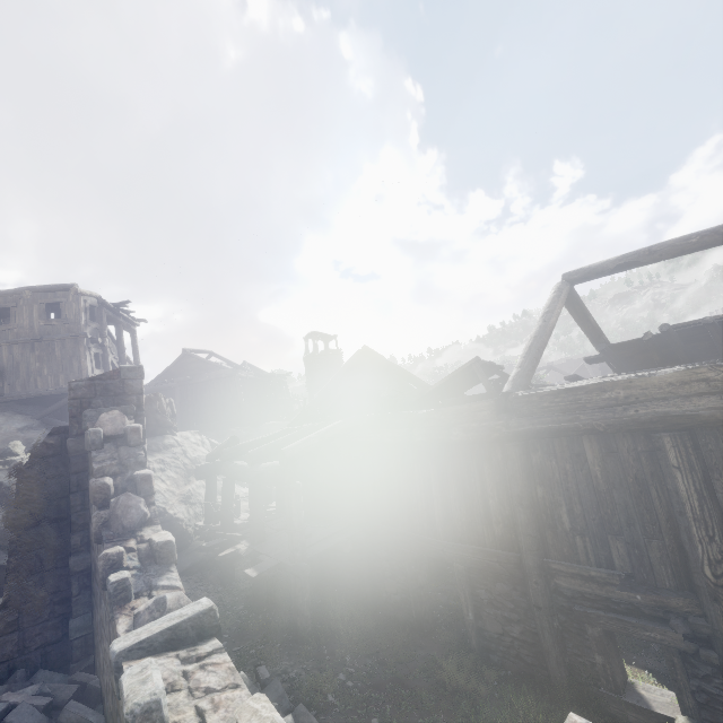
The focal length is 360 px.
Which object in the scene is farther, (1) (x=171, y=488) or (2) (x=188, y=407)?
(2) (x=188, y=407)

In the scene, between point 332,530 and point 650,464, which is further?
point 332,530

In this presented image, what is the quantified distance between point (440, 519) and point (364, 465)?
2.66m

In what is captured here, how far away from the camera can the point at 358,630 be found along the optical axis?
27.2 feet

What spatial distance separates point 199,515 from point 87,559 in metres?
8.83

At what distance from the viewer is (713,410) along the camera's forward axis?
4750 millimetres

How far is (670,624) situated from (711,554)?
121cm

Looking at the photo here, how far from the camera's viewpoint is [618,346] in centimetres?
1170

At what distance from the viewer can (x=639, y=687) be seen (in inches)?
219

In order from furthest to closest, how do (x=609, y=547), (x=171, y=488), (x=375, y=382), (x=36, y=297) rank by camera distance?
(x=36, y=297), (x=375, y=382), (x=171, y=488), (x=609, y=547)

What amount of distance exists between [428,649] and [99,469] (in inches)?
293

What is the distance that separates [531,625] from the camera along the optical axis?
653cm

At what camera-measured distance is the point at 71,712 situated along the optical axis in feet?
16.7

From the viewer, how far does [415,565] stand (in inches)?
340

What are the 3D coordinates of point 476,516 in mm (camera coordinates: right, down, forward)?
(2365, 3204, 7457)

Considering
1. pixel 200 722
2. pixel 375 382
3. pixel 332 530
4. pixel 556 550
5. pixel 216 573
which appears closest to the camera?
pixel 200 722

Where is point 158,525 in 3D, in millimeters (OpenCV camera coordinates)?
(-3057, 2478, 5449)

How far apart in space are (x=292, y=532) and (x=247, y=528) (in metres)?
4.80

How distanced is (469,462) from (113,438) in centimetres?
681

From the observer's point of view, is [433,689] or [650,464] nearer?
[650,464]

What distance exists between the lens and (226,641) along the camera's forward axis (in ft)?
28.5

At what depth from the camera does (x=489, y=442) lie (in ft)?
23.8

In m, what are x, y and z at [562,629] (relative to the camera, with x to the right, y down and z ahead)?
(3.41, 4.56, 6.14)
